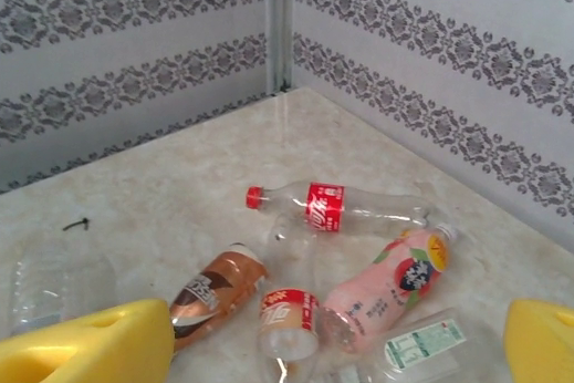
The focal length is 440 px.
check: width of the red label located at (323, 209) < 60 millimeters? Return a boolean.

True

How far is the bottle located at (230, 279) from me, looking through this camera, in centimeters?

Approximately 45.1 centimeters.

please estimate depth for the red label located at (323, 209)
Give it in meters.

Approximately 0.554 meters.

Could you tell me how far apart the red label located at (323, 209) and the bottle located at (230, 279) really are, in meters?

Approximately 0.151 meters.

